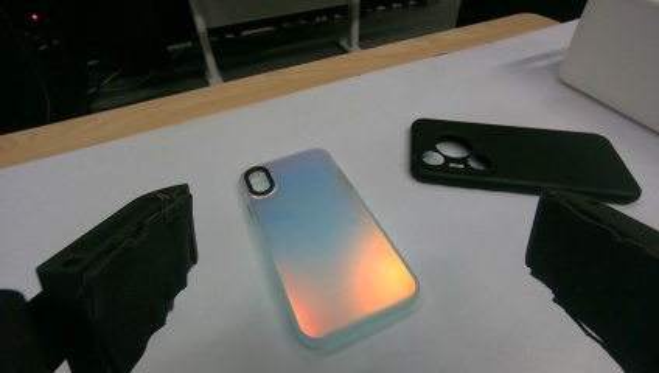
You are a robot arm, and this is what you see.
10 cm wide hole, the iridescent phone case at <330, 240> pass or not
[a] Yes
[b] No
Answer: [a] Yes
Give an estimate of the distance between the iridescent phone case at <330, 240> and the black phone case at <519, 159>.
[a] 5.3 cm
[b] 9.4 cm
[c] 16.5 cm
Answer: [c] 16.5 cm
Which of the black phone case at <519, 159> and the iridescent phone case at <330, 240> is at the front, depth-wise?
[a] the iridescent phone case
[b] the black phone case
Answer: [a] the iridescent phone case
